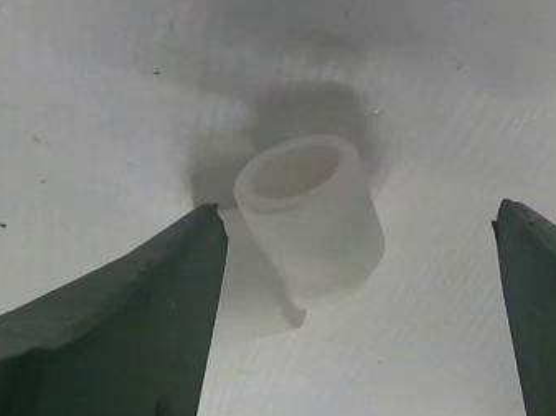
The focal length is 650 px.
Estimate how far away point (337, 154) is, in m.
0.17
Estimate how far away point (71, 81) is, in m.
0.17
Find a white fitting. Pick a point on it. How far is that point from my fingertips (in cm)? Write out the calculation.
Where the fingertips would meet: pixel (360, 215), depth ≈ 14.9 cm
White fitting: pixel (304, 195), depth ≈ 15.5 cm
Forward = object depth − fingertip depth = 15.5 − 14.9 = 0.6 cm
Right of the fingertips ≈ -1.4 cm
Down from the fingertips ≈ -0.4 cm
Straight-line distance = √(forward² + right² + down²) = √(0.6² + (-1.4)² + (-0.4)²) = 1.6 cm
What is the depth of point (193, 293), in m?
0.12
